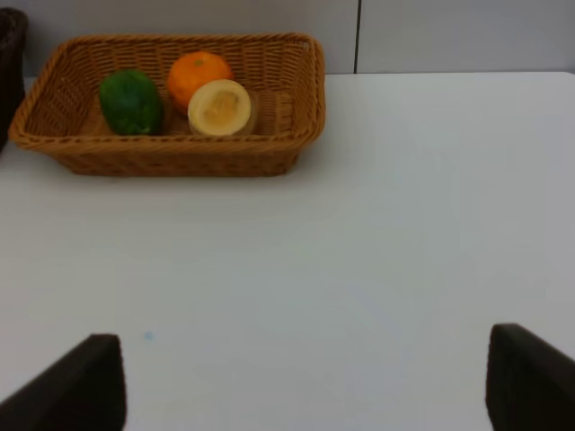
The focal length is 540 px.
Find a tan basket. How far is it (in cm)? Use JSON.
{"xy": [179, 159], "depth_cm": 50.1}
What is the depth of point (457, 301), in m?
0.42
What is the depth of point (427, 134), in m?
0.57
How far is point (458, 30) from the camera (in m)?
0.61
